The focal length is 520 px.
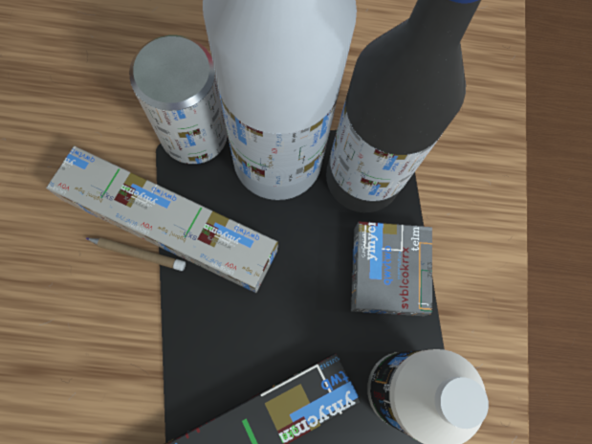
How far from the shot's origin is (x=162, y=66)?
0.410m

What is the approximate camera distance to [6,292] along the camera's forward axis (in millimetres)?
484

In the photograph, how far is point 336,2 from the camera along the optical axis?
27.7cm

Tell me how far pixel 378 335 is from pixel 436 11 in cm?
30.9

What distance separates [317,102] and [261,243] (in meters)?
0.165

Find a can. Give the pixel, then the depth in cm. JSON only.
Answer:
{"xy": [180, 97], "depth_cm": 40.4}

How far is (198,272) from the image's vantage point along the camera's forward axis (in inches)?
19.41

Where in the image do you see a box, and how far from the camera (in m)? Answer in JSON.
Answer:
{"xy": [392, 269], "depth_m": 0.471}

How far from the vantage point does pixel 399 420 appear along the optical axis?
366 millimetres

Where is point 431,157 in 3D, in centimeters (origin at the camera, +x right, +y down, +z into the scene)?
(14.0, -6.6, 53.5)

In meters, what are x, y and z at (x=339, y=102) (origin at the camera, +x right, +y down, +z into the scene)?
(0.045, -0.124, 0.546)

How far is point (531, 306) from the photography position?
4.051 feet

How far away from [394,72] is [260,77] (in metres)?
0.079

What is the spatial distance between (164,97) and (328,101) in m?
0.134

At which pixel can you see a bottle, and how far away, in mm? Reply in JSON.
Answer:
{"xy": [428, 396], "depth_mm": 341}

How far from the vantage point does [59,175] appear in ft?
1.548

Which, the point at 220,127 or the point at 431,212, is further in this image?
the point at 431,212

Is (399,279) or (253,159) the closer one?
(253,159)

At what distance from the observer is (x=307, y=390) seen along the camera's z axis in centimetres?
43.7
